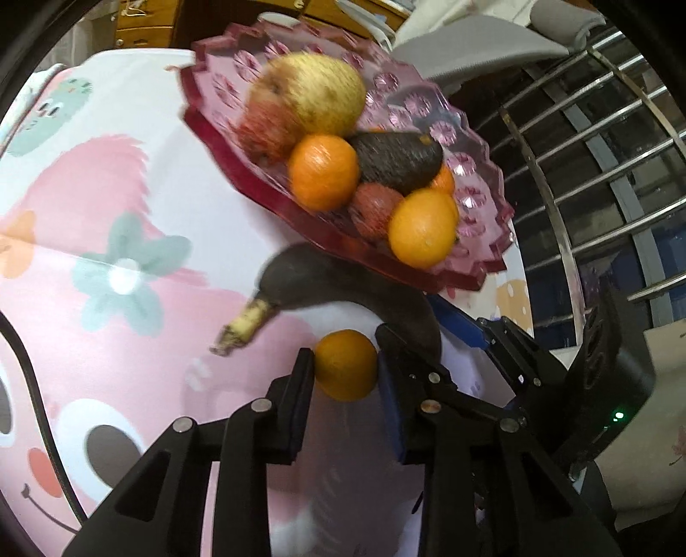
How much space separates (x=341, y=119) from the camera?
118 millimetres

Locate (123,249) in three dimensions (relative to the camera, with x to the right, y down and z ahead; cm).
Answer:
(-12.4, -2.4, 11.1)

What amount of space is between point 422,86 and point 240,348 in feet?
0.992

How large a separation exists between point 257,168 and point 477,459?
138 mm

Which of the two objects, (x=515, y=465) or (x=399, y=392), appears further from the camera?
(x=399, y=392)

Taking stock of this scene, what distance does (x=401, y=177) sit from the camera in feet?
0.436

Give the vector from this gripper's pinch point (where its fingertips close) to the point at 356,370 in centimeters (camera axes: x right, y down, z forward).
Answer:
(0.7, 0.0, -1.8)

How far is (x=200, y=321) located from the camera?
125mm

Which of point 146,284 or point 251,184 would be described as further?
point 146,284

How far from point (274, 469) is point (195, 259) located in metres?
0.126

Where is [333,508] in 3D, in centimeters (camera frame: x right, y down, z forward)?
(-0.5, 13.8, 12.5)

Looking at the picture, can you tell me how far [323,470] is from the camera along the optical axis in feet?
0.431

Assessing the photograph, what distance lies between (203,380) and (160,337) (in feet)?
0.104

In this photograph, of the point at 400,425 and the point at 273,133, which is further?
the point at 273,133

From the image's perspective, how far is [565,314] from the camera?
1.145ft

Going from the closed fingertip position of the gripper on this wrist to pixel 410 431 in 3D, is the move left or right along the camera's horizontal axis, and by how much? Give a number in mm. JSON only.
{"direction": "right", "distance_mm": 21}

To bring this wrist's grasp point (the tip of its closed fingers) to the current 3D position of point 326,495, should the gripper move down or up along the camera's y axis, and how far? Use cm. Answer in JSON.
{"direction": "down", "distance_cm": 9.1}

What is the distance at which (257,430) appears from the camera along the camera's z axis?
68 millimetres

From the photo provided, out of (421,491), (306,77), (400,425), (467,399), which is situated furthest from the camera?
(421,491)

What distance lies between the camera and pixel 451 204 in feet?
0.435

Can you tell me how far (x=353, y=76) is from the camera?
0.362 ft

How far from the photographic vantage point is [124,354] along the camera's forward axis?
100mm

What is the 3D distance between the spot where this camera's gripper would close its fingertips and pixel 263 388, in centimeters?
4.5

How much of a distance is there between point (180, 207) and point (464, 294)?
0.242m

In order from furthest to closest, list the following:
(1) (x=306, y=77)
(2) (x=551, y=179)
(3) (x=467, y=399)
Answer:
(2) (x=551, y=179)
(3) (x=467, y=399)
(1) (x=306, y=77)

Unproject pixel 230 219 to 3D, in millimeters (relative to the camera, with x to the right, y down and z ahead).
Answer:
(-68, -44, 147)

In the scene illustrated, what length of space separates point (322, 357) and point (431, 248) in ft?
0.219
